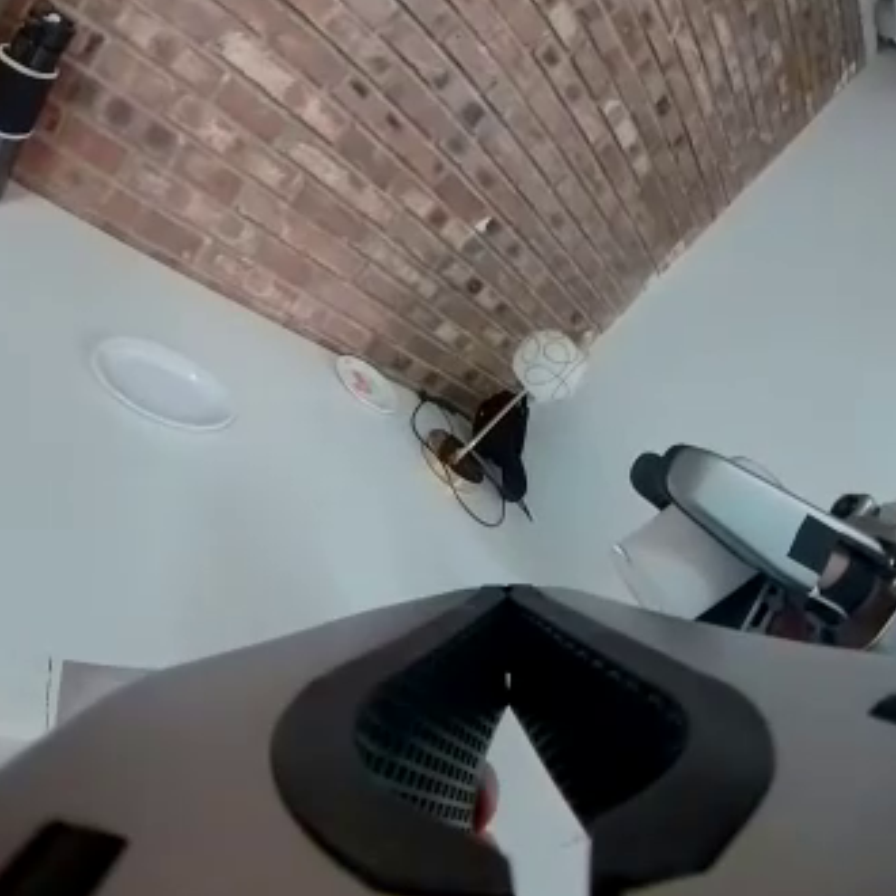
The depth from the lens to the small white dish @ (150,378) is 390 mm.
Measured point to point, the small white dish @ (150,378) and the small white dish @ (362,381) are 434 mm apart.
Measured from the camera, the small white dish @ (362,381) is 807 mm away.
